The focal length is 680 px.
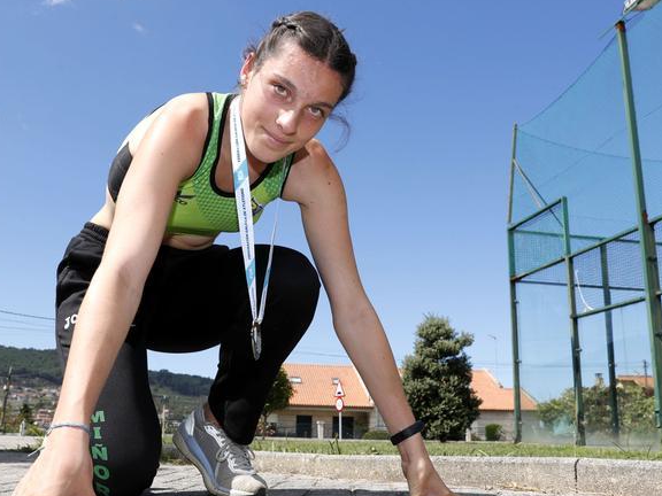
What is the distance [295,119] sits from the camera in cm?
198

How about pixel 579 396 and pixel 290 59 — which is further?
pixel 579 396

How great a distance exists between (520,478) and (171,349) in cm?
196

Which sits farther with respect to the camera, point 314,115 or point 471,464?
point 471,464

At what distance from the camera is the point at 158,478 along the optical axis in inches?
132

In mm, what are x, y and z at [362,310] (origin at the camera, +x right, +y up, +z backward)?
(108, -216, -2378)

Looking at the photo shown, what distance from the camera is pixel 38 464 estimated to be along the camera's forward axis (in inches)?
52.9

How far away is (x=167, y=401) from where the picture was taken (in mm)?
19953

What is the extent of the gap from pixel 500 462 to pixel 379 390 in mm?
1674

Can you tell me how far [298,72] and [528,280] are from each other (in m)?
7.50

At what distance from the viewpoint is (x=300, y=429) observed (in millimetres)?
38787

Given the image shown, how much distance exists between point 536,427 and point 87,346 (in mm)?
8211

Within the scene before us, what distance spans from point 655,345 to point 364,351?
16.5 feet

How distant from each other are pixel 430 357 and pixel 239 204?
2185 centimetres

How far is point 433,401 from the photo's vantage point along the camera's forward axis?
22.3 m

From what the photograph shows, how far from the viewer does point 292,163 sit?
94.2 inches

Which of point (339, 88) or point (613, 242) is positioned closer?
point (339, 88)

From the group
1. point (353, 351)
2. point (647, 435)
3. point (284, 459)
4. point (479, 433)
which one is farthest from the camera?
point (479, 433)

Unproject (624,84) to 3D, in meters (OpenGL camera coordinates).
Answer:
(3.07, 1.71, -7.24)

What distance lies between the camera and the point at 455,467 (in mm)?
3871

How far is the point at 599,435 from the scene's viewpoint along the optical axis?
7577 millimetres

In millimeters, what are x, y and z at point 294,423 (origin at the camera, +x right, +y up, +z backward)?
(-2112, -10132, -39712)

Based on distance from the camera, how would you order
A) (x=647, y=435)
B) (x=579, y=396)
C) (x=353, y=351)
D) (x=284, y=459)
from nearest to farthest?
1. (x=353, y=351)
2. (x=284, y=459)
3. (x=647, y=435)
4. (x=579, y=396)
